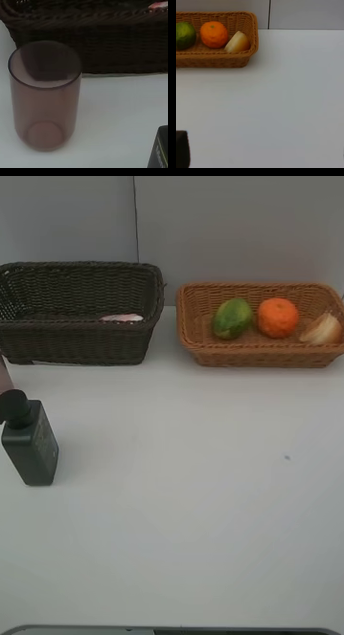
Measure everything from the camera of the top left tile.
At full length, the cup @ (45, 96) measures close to 10.9 cm.
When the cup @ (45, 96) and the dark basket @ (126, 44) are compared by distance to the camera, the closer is the cup.
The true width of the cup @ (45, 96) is 6.3 cm.
